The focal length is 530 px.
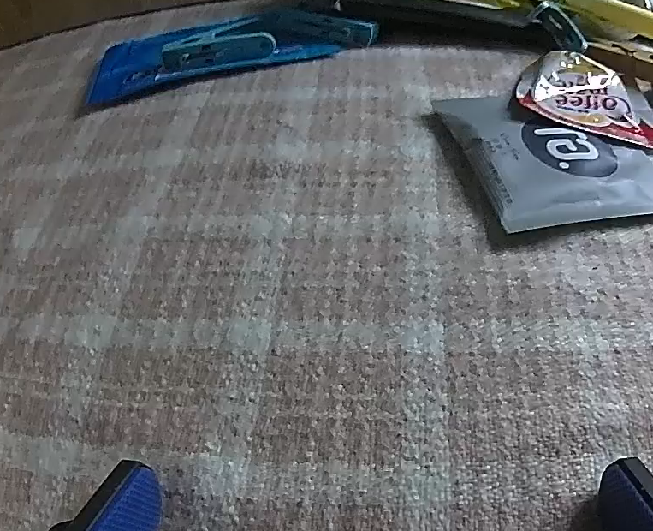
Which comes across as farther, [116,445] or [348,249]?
[348,249]

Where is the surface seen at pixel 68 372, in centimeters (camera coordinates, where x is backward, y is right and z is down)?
(-13.7, -7.5, 2.9)

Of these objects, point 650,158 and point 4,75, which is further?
point 4,75

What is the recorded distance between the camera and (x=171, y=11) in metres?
0.298

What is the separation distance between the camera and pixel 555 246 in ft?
0.506

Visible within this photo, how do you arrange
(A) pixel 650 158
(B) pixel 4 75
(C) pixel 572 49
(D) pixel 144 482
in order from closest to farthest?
(D) pixel 144 482
(A) pixel 650 158
(C) pixel 572 49
(B) pixel 4 75

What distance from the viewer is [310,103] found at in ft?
0.700

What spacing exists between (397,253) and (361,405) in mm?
50

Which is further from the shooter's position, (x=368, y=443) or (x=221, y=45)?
(x=221, y=45)

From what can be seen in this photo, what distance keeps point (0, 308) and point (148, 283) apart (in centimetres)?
5.7

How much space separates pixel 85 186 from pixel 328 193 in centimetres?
9.7

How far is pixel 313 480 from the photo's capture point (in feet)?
0.373

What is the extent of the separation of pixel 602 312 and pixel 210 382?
11.1 centimetres

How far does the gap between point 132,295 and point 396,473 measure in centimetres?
9.3

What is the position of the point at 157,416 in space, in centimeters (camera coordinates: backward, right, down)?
(-12.7, -4.4, 3.8)

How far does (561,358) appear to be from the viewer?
129 millimetres

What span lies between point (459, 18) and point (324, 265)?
0.159 meters

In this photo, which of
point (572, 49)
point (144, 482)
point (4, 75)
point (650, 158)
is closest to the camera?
point (144, 482)

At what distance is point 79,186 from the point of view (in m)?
0.192

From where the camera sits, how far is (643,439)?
0.362 ft

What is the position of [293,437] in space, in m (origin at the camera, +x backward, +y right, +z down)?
(-0.121, -0.008, 0.041)

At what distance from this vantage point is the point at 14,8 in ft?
0.956

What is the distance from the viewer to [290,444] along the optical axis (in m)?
0.120
